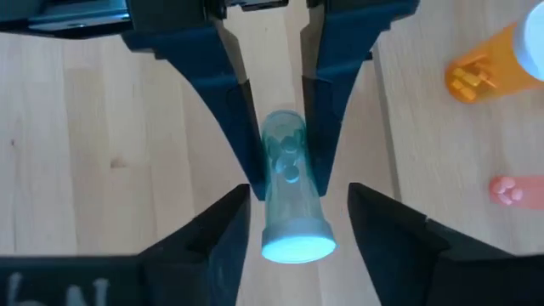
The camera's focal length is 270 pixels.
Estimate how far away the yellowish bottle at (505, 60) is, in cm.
16.4
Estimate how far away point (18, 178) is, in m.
0.320
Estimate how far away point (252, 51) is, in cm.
34.8
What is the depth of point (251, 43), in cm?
34.9
